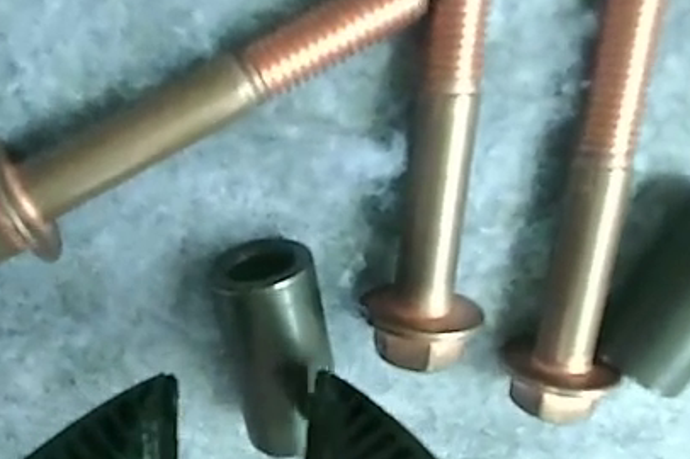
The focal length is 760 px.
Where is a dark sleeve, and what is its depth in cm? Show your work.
Position in the image: (272, 334)
Edge pixels: (254, 240), (297, 455)
Span in the image = sqrt((297 - 254)^2 + (455 - 240)^2) = 219 px
Real span: about 3.8 cm
Depth = focal length * real span / span in the image = 760 * 3.8 / 219 = 13.2 cm
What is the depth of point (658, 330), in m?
0.130
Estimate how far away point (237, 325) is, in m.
0.120
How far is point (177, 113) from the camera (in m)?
0.110
